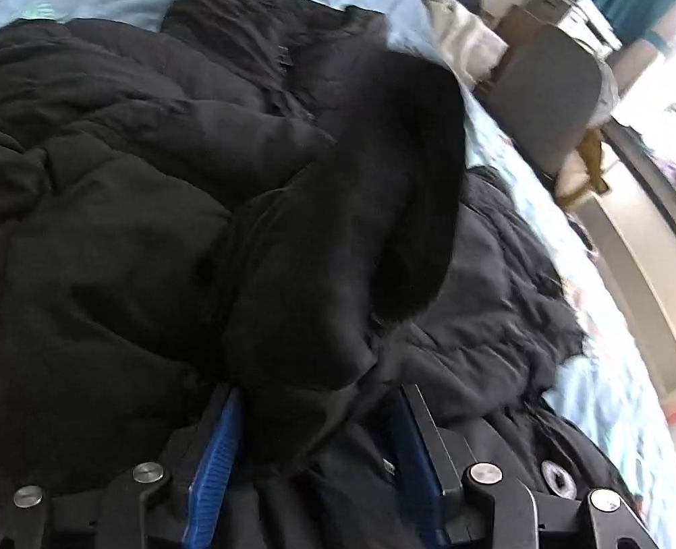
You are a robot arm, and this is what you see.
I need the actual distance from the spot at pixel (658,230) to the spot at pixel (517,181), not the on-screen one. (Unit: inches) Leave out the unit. 56.4
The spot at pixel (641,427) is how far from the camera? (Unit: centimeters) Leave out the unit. 45.3
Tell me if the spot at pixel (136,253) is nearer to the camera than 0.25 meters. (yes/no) yes
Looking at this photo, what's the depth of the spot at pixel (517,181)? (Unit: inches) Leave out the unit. 28.1
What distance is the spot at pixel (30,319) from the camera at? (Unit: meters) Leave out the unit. 0.111
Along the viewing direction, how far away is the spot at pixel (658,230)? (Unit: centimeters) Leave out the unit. 152.4
